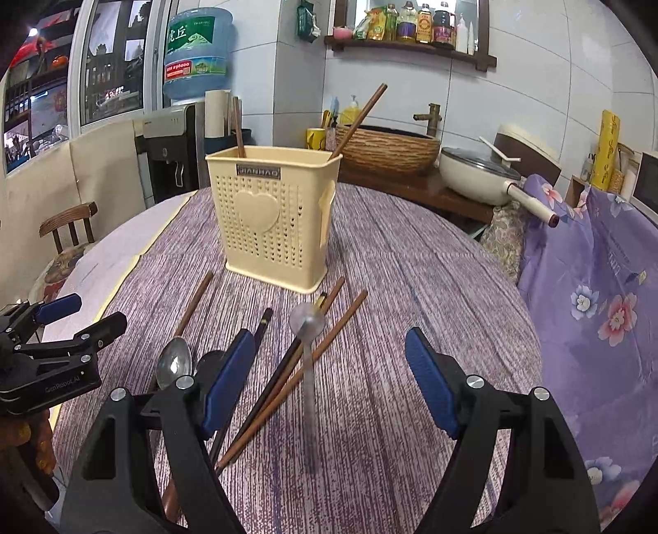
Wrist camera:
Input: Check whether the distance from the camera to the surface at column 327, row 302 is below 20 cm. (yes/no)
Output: No
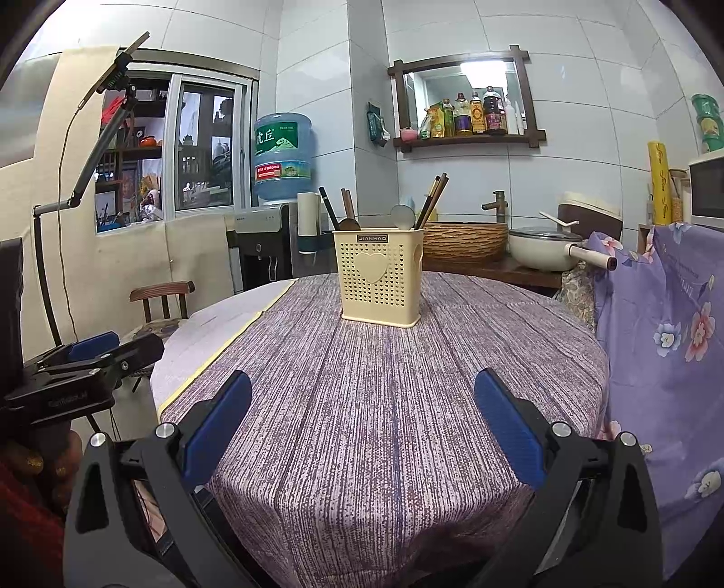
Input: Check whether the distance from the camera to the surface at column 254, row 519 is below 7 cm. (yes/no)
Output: No
